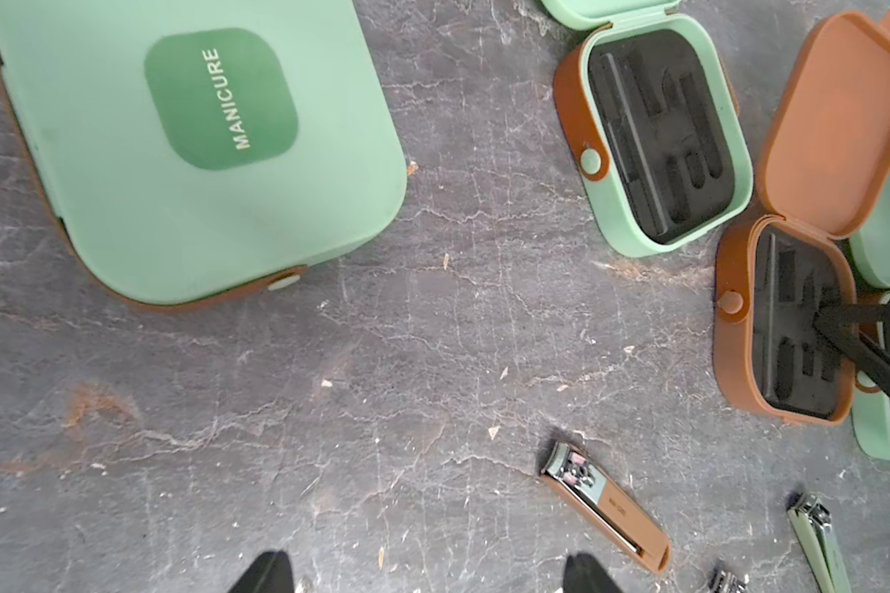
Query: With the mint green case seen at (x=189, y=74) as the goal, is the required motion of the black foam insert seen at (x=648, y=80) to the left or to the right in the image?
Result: left
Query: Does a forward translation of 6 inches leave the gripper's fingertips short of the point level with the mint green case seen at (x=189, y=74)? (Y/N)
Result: N.
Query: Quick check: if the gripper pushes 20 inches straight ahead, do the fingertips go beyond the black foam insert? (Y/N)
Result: Y.
